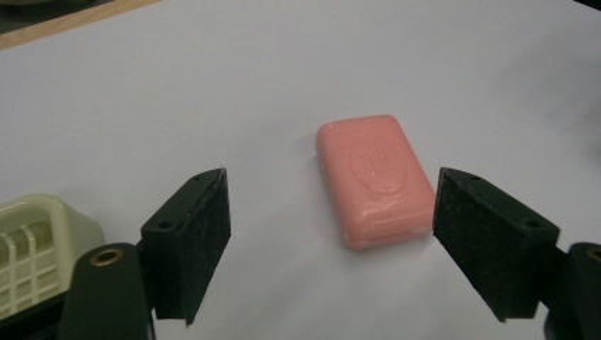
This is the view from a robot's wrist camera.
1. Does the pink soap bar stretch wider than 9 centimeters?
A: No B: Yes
A
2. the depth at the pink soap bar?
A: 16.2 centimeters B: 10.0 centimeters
A
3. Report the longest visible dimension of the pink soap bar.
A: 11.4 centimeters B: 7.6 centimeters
B
